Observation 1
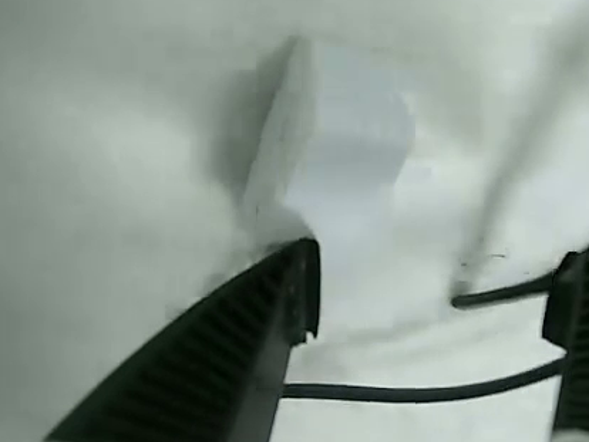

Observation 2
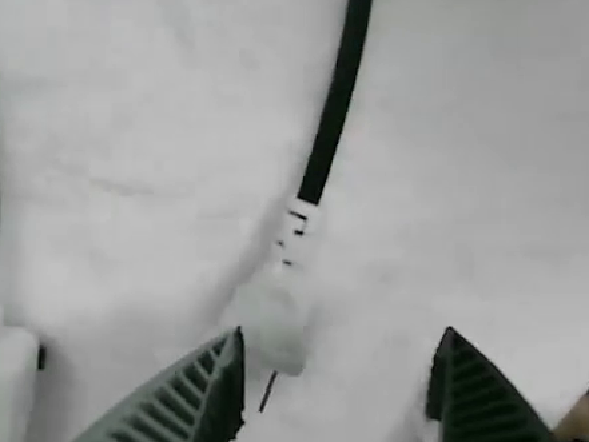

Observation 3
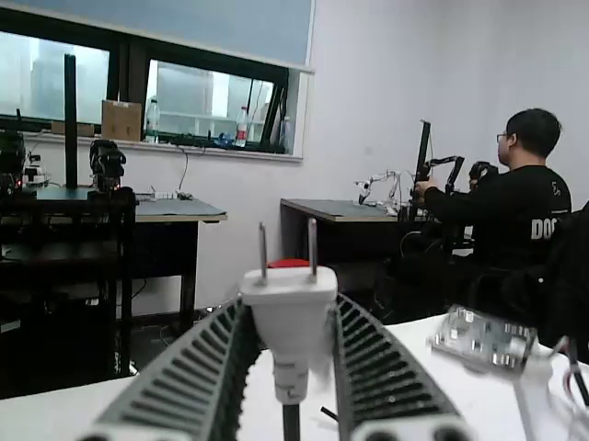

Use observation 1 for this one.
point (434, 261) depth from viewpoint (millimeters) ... 158
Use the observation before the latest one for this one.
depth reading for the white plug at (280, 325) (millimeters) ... 158
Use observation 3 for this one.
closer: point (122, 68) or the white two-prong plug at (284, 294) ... white two-prong plug at (284, 294)
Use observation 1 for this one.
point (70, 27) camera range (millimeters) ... 132
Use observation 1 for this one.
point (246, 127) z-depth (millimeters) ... 141
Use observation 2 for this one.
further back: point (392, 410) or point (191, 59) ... point (392, 410)
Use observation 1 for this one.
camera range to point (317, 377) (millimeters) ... 193
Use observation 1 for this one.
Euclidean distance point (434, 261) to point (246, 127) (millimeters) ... 57
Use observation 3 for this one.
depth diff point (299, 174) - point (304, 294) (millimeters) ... 2188
